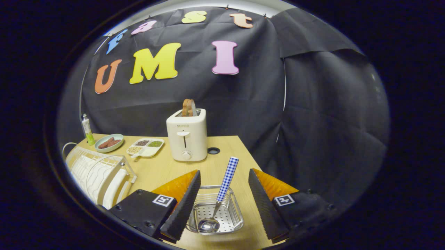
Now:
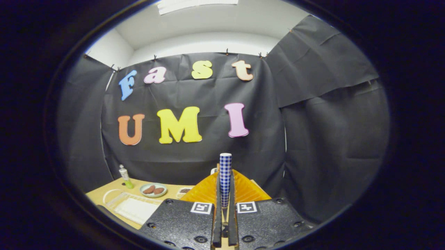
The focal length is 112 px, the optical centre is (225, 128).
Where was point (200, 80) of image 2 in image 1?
[189, 24]
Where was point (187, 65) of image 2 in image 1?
[179, 15]
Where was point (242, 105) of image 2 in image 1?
[234, 44]
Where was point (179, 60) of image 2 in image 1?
[173, 13]
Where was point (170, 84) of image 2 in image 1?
[156, 29]
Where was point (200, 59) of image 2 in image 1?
[195, 10]
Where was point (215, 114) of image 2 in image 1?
[199, 49]
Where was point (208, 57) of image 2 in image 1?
[204, 9]
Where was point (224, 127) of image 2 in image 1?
[207, 63]
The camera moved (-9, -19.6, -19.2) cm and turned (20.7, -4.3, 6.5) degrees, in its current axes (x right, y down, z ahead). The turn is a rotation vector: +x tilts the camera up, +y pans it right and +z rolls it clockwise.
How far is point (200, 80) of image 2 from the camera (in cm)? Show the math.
Match in image 1: (189, 24)
Lens distortion: too large to triangulate
Estimated depth ≈ 88.6 cm
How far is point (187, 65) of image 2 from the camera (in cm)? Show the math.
Match in image 1: (179, 15)
Lens distortion: too large to triangulate
Estimated depth ≈ 86.9 cm
